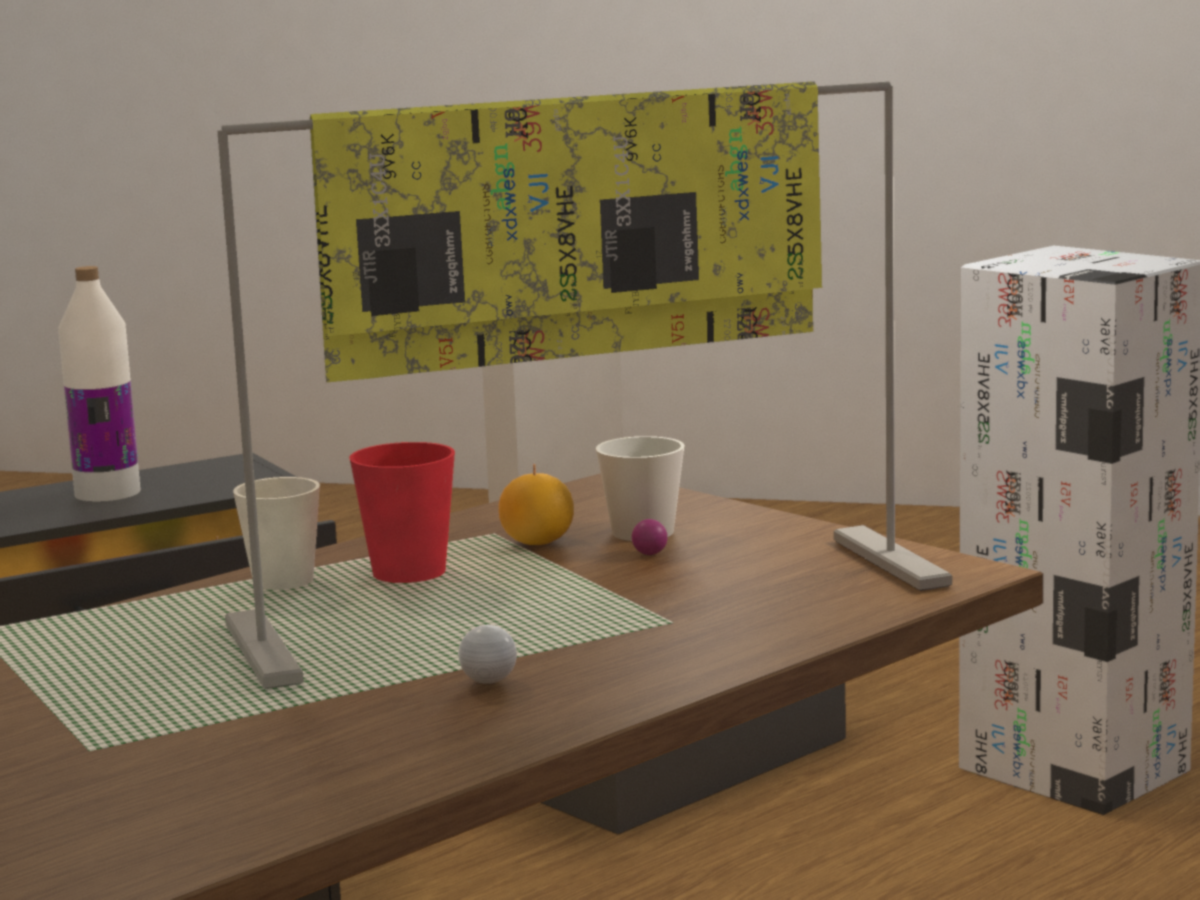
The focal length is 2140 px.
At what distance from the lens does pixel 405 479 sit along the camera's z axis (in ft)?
5.829

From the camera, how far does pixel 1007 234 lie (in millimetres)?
4882

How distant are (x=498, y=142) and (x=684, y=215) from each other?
0.533 feet

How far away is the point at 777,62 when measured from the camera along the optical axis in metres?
4.928

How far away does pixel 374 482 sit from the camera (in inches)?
70.19

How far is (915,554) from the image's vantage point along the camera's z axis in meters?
1.796

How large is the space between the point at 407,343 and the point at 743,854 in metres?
1.774

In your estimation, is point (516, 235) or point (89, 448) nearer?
point (516, 235)

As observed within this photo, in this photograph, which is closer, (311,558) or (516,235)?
(516,235)

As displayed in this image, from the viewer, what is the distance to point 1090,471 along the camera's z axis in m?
3.212

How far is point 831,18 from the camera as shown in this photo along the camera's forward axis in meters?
4.871

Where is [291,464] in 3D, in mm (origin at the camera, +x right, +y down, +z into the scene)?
(-795, 37, 5516)

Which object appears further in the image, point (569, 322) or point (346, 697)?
point (569, 322)

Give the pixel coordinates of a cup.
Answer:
[640, 481]

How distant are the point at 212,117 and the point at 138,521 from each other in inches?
106.71

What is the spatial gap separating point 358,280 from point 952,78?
11.323 ft

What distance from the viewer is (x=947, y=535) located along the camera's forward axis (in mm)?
4835

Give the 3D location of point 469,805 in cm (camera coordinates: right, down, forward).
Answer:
(-8.4, 22.9, 137.8)
